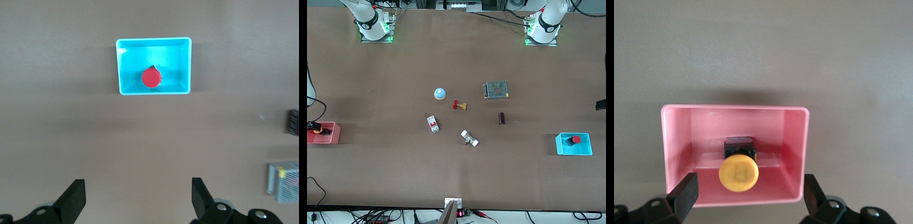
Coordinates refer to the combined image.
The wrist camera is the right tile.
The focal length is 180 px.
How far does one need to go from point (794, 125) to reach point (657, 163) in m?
0.194

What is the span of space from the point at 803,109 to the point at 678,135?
14.1cm

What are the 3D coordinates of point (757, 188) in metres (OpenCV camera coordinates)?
(-0.009, 0.096, 0.228)

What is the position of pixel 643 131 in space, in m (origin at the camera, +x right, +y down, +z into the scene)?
(-0.161, 0.024, 0.237)

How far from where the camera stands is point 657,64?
227 millimetres

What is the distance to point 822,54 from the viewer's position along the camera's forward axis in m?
0.255

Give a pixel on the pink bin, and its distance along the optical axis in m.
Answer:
(795,135), 0.221 m

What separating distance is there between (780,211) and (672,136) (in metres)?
0.205

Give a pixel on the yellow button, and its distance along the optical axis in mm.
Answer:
(739,173), 180 mm

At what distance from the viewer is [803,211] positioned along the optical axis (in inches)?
11.48

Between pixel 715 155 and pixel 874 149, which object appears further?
pixel 874 149

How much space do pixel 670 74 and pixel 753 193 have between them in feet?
0.600

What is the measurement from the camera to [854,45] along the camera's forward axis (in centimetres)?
25.9

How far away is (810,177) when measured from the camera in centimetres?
13.8

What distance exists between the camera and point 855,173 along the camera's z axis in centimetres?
29.4

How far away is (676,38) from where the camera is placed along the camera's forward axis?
0.225 meters

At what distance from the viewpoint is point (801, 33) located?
9.67 inches

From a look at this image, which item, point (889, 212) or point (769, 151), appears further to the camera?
point (889, 212)

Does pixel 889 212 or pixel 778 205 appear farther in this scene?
pixel 889 212
